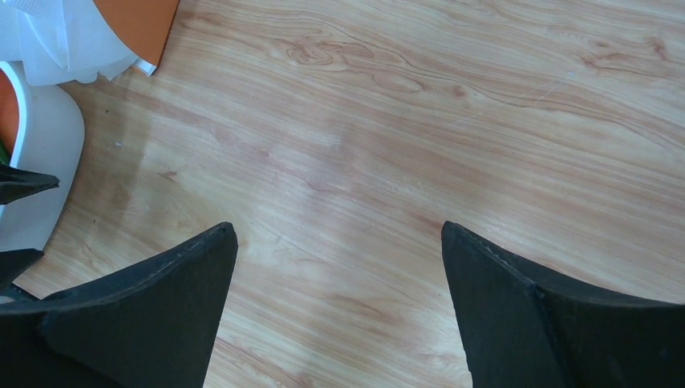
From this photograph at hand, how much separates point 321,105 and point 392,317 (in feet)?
0.659

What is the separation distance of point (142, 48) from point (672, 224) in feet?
1.557

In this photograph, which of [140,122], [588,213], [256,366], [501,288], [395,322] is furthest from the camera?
[140,122]

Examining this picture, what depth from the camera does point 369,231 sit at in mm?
310

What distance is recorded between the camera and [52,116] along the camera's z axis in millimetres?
332

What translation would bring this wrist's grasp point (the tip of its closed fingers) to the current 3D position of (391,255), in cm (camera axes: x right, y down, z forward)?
(5.2, 3.7, 15.6)

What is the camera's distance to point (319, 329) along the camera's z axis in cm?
32.3

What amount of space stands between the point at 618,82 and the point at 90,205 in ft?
1.703

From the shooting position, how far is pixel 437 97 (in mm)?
293

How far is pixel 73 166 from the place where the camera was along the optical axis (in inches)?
14.71

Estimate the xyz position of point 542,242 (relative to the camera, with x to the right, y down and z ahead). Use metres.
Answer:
(0.163, 0.041, 0.275)

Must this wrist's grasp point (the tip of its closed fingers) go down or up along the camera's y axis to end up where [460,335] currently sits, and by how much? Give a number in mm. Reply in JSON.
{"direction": "down", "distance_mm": 20}

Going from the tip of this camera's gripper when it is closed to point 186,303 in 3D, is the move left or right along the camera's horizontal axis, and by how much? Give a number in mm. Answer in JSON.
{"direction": "left", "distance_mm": 28}

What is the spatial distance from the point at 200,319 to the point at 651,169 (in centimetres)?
32.1

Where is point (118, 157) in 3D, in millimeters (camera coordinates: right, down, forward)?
(-242, -38, 377)

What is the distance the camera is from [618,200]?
26.2 cm

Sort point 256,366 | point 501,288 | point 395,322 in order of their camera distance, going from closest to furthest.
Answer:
1. point 501,288
2. point 395,322
3. point 256,366

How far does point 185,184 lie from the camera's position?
356 millimetres

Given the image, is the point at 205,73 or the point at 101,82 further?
the point at 101,82

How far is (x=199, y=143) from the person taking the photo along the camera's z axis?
351 millimetres

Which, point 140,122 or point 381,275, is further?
point 140,122

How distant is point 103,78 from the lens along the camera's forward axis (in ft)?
1.245

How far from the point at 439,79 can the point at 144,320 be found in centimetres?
28.6

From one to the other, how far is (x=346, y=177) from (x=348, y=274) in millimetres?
88

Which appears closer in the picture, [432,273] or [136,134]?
[432,273]

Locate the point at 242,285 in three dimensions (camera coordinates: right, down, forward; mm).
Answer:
(-33, 32, 119)

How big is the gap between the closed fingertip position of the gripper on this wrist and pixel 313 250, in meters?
0.179
